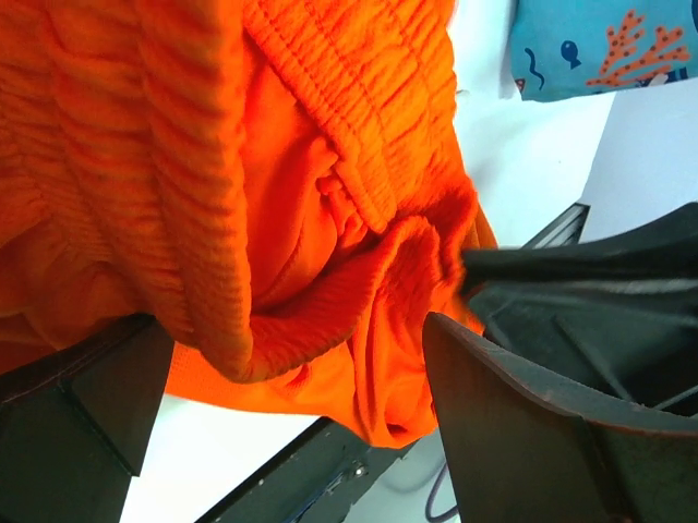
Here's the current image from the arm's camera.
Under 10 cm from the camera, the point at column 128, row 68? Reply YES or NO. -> YES
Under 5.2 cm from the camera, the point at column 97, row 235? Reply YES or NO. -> NO
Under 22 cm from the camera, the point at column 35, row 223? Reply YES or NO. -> YES
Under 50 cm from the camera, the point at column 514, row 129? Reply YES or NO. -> YES
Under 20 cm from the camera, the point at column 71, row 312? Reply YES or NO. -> YES
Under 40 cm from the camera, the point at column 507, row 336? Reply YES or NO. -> YES
